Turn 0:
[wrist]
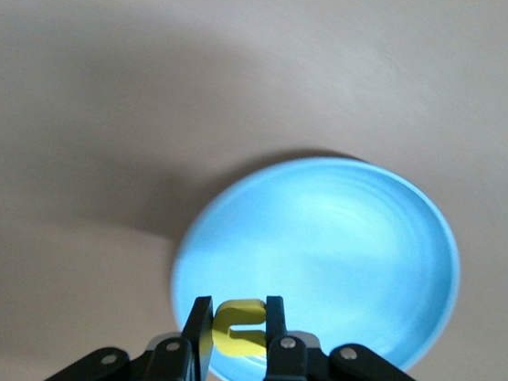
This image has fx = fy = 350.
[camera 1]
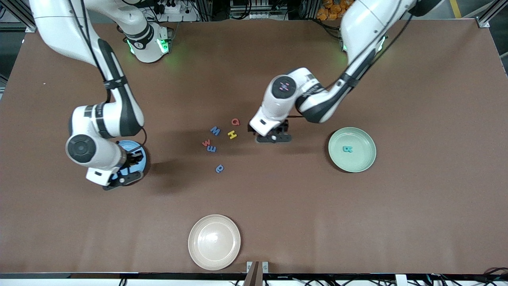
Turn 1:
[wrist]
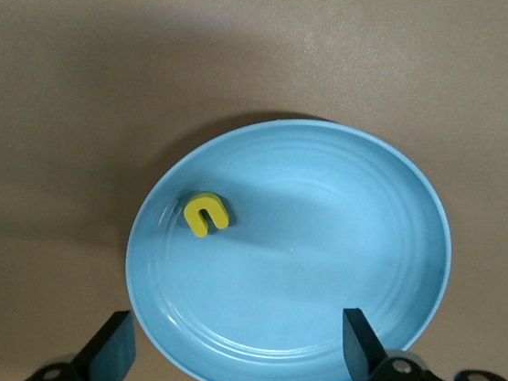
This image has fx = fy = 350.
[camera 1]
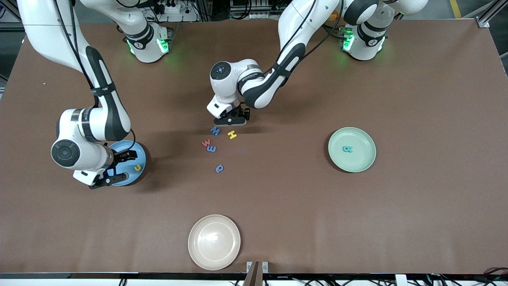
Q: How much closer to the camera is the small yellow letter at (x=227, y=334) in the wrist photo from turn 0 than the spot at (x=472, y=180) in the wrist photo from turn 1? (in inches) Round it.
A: 3 in
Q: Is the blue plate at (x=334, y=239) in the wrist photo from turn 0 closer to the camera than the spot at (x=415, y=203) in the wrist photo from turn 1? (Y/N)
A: N
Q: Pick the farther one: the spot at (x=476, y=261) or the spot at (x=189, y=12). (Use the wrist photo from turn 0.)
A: the spot at (x=476, y=261)
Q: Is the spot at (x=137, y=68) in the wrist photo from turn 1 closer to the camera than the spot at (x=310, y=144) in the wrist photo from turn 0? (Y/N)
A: Y
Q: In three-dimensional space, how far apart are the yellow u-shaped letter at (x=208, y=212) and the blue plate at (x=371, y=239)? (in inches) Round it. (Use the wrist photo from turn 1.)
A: 4 in
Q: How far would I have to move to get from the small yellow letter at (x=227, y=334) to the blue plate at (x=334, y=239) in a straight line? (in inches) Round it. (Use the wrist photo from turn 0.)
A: 5 in
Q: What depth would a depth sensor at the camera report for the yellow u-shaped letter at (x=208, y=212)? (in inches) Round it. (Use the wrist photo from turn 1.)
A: 9 in
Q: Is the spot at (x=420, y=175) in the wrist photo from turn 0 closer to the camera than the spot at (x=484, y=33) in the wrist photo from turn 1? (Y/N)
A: N
